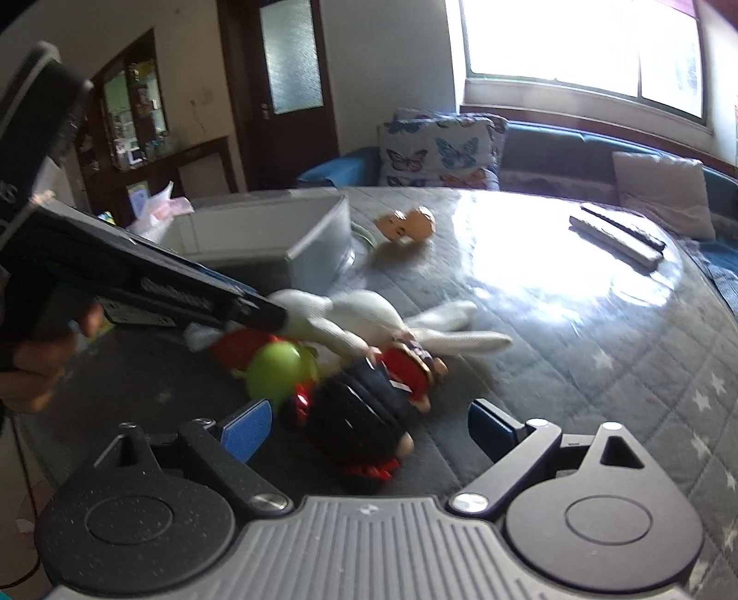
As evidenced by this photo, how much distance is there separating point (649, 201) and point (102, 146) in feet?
17.25

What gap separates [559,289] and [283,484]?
30.3cm

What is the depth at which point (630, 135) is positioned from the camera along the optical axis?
146.2 centimetres

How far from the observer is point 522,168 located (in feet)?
5.19

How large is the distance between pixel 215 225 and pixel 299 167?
7.304 feet

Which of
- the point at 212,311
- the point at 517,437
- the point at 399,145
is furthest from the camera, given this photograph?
the point at 399,145

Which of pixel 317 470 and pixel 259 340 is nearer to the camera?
pixel 317 470

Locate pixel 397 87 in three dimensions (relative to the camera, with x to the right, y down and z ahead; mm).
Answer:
(174, -1382, 1694)

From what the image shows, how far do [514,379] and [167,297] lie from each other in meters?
0.22

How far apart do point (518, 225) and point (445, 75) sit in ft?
5.58

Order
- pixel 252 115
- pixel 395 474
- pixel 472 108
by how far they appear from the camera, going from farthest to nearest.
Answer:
pixel 252 115 > pixel 472 108 > pixel 395 474

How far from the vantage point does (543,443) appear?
0.08 meters

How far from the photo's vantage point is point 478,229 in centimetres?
44.4

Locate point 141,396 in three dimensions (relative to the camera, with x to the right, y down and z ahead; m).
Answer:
(-0.198, 0.067, 0.247)

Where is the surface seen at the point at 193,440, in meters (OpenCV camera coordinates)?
(-0.046, 0.031, 0.078)

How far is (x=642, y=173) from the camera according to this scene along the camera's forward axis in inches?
47.82

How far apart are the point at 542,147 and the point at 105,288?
6.376 feet

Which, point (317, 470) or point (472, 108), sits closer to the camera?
point (317, 470)

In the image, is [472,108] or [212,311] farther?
[472,108]

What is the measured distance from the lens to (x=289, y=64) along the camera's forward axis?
2.07 meters

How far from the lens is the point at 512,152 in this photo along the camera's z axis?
5.100 ft

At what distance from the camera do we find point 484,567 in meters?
0.04

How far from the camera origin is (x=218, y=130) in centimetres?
223.8
